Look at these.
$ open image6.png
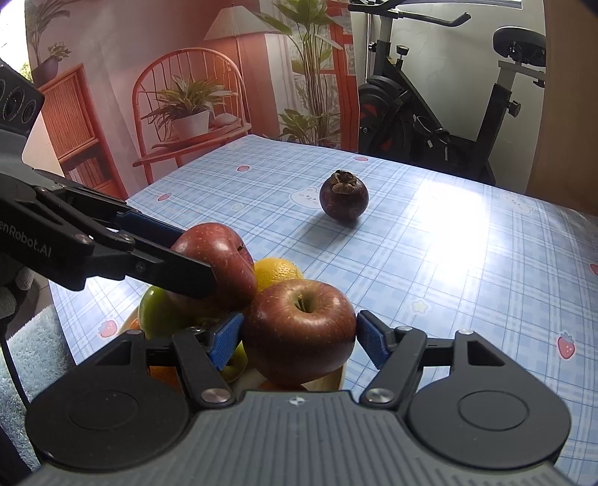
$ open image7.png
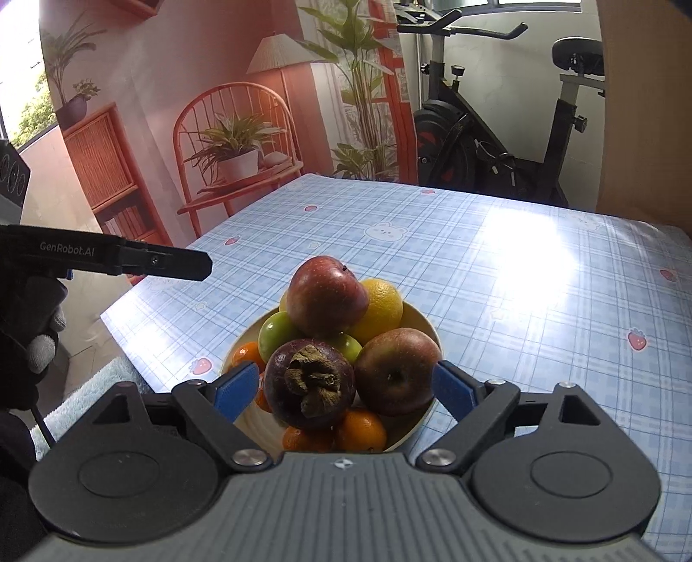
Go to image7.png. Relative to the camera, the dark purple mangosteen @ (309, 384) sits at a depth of 18.3 cm.
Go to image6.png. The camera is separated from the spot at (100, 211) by 15.8 cm.
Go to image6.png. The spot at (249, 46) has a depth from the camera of 80.8 cm.
